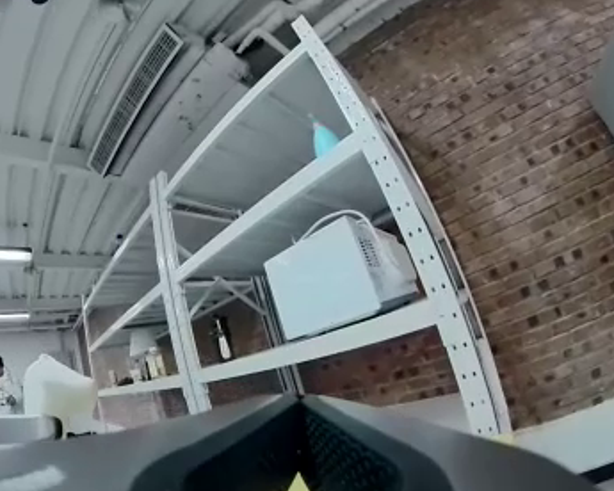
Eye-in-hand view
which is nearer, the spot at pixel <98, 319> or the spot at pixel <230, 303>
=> the spot at pixel <230, 303>
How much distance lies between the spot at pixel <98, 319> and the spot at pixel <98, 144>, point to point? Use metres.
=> I get 3.29 metres.
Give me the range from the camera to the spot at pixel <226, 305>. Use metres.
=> Looks like 1.77 metres.
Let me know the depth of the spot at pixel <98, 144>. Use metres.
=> 1.54 metres.
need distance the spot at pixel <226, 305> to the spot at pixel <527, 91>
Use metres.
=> That's roughly 2.05 metres.
